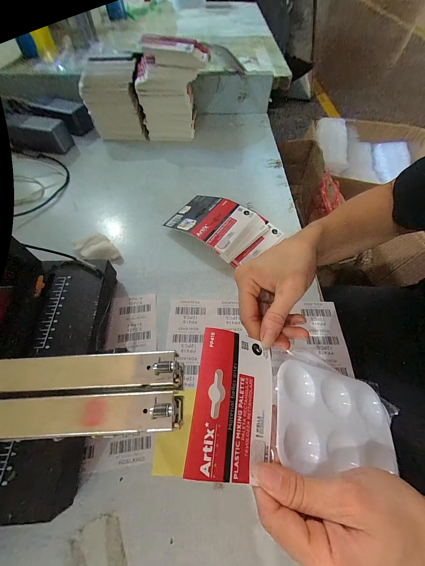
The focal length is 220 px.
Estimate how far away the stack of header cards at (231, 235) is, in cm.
38.0
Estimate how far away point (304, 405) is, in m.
0.181
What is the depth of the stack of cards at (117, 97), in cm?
50.7
